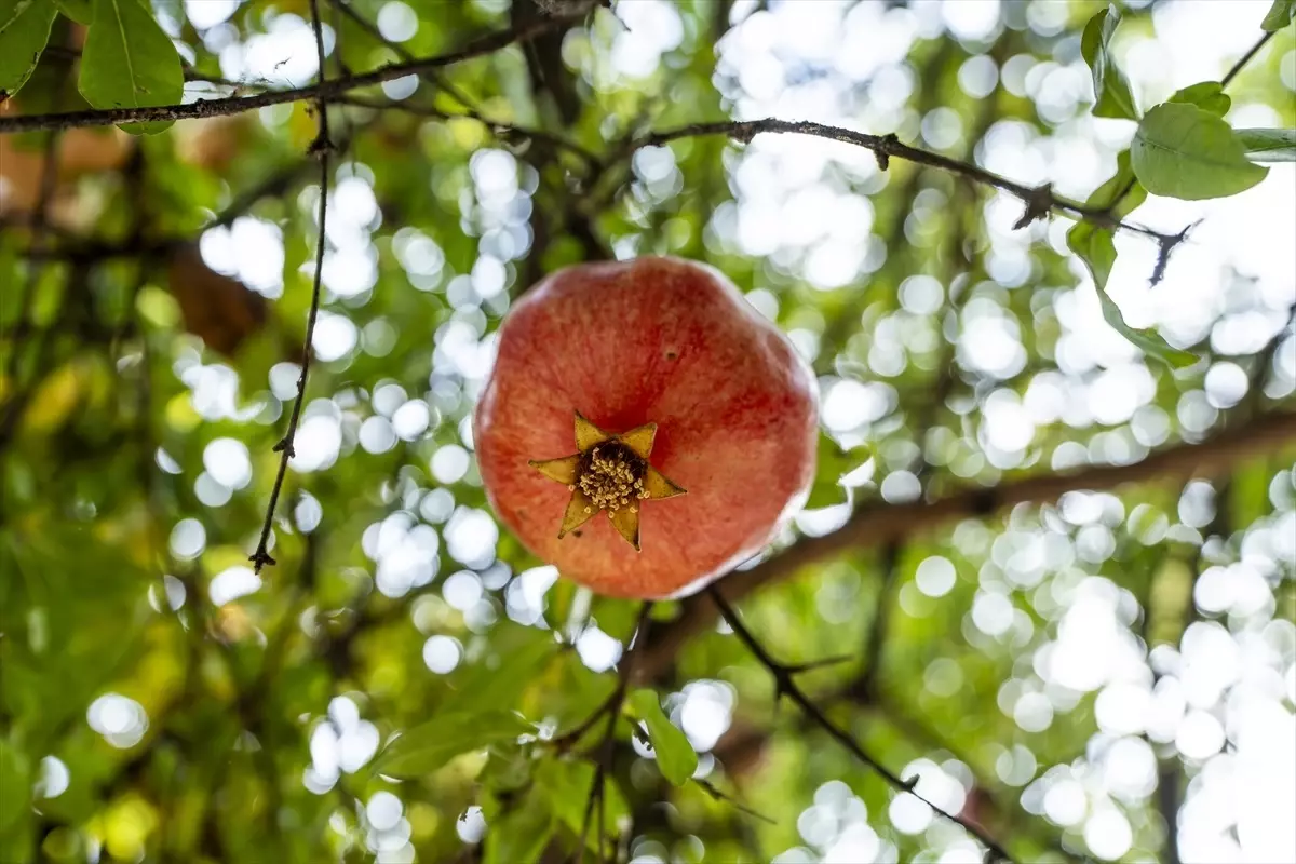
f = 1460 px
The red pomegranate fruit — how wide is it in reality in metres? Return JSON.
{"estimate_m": 0.084}

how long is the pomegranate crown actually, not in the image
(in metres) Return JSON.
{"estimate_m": 0.039}

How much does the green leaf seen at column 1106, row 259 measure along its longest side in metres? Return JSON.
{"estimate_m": 0.046}

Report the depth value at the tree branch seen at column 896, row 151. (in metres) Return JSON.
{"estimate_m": 0.320}

